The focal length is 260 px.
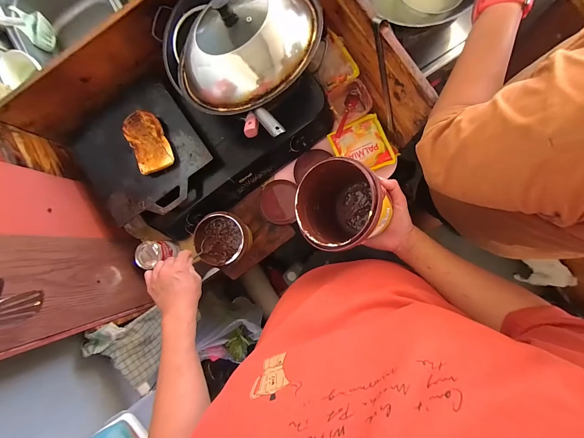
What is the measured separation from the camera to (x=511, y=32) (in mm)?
378

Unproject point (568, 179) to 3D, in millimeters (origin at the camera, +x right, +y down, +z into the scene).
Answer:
(242, -34, 231)

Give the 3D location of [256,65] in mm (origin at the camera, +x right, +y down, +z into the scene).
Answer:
(-74, -321, 553)

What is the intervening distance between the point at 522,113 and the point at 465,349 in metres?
0.232

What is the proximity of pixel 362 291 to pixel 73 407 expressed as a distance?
25.96 inches

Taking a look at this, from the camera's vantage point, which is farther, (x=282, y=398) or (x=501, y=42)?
(x=501, y=42)

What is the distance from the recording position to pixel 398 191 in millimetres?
441

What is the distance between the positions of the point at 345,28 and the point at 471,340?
2.172 ft

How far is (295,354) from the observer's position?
0.288 m

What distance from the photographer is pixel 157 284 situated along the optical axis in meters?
0.488

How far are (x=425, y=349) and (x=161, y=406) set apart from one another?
40.3cm

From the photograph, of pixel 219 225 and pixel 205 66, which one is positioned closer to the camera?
pixel 205 66

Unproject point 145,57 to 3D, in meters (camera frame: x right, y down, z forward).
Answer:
(-0.376, -0.415, 0.680)

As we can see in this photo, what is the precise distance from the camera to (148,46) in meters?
0.659

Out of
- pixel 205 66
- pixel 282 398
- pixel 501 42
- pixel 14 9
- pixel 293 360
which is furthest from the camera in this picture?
pixel 14 9

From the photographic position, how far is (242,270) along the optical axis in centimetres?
76.1

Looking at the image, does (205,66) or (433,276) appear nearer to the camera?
(433,276)

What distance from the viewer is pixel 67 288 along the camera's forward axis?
0.548 metres

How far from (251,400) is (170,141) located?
0.597 m

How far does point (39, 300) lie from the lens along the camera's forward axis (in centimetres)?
39.5

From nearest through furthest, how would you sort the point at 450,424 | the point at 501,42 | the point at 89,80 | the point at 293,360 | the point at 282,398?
the point at 450,424 → the point at 282,398 → the point at 293,360 → the point at 501,42 → the point at 89,80

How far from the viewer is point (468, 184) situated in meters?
0.341

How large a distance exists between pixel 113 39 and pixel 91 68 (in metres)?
0.096
